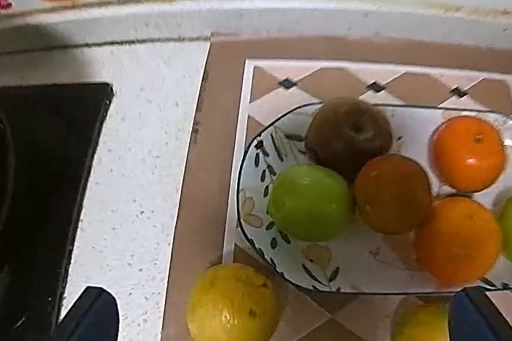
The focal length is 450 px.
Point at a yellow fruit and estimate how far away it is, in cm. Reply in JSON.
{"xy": [235, 312], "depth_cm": 26.1}
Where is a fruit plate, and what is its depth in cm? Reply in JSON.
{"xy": [356, 262], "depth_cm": 32.2}
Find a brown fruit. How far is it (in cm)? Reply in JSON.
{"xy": [348, 131], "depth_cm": 31.2}
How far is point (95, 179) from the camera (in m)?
0.37
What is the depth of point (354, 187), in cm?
30.0
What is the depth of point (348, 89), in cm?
40.9
